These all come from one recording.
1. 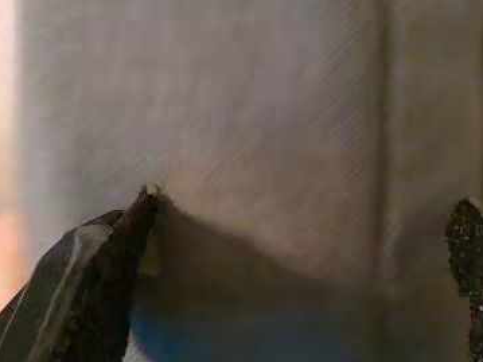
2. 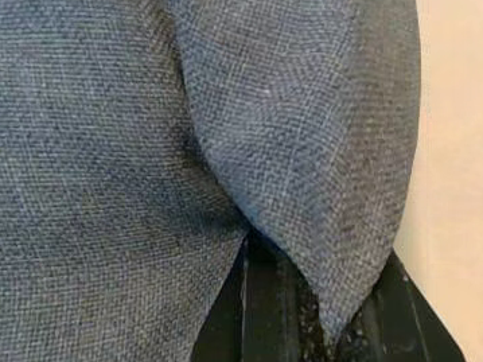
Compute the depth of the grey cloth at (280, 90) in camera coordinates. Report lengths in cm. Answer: 7.8 cm
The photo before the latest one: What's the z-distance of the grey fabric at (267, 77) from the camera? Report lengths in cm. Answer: 9.9 cm
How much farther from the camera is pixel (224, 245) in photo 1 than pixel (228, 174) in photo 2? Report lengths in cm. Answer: 2.4 cm
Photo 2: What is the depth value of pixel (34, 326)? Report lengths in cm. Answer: 8.4 cm
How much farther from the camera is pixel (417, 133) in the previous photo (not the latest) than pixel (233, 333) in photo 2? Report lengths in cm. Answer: 3.2 cm
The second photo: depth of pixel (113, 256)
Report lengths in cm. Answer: 9.0 cm
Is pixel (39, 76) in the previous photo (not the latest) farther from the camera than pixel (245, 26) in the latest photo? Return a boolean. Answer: true
